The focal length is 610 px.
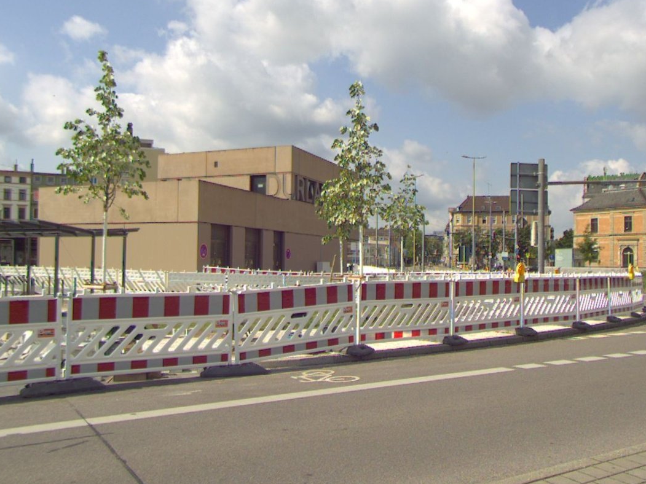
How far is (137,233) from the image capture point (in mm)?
25941

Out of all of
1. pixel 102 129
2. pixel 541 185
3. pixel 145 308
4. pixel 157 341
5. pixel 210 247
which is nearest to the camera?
pixel 145 308

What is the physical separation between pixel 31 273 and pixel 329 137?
14.6 metres

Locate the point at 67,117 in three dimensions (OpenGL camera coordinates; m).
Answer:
(-5.63, 2.65, -13.07)

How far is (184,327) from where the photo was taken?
39.4ft

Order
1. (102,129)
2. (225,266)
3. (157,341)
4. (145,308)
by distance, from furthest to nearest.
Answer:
(225,266), (102,129), (157,341), (145,308)

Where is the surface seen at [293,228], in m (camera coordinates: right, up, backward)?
(-1.73, 0.76, -34.22)

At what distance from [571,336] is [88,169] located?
10.0m

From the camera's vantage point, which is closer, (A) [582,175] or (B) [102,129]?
(B) [102,129]

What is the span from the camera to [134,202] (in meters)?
26.0

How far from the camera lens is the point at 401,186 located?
29.0 m

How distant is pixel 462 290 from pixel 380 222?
1792 centimetres

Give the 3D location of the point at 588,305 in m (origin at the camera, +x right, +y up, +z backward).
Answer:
(6.05, -1.40, -14.15)

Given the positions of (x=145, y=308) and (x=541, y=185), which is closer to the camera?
(x=145, y=308)

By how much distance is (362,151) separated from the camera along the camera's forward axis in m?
15.8

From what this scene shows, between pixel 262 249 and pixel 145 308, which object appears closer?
pixel 145 308

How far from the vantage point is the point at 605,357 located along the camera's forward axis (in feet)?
30.2

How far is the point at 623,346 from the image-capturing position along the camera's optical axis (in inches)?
405

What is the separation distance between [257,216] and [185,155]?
8630mm

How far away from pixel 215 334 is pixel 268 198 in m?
20.6

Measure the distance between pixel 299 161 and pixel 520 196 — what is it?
40.9 ft

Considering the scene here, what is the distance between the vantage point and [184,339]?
406 inches

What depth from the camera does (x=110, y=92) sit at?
43.9 ft
